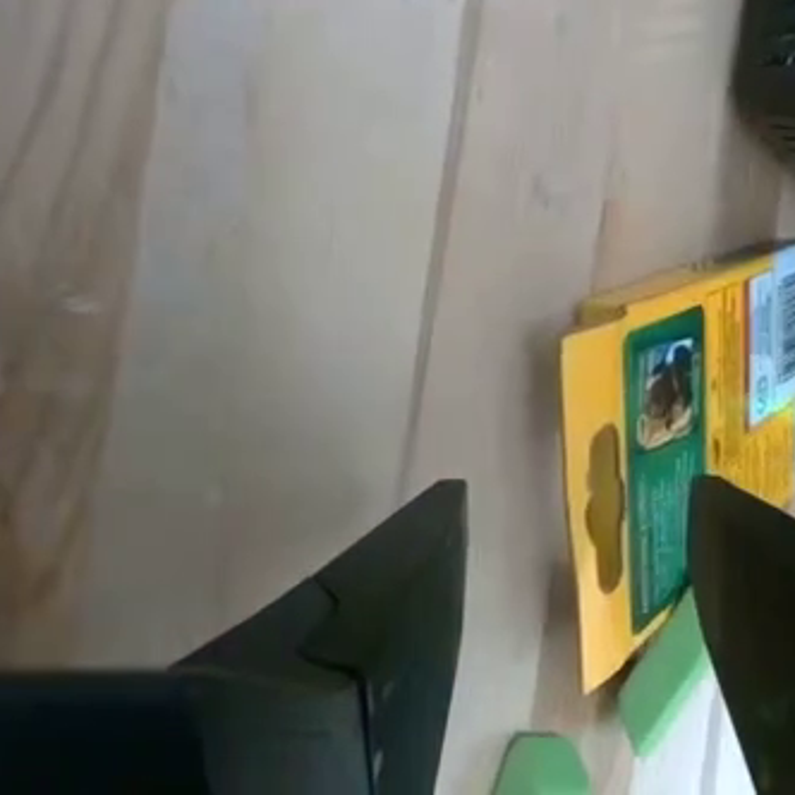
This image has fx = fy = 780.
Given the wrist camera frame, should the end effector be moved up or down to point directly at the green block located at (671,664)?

down

